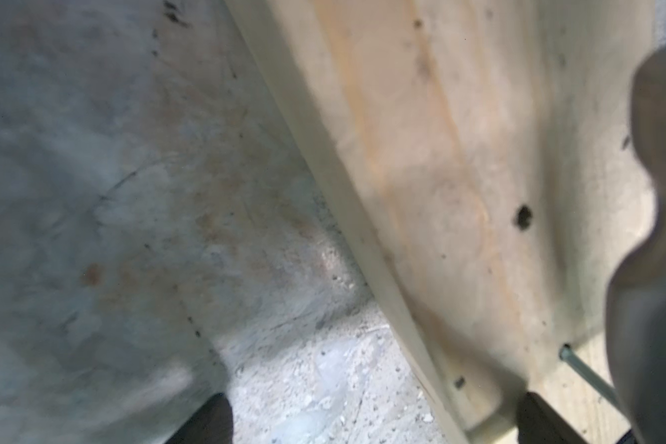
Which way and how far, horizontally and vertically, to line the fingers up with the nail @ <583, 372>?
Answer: right by 6.0 cm; up by 0.7 cm
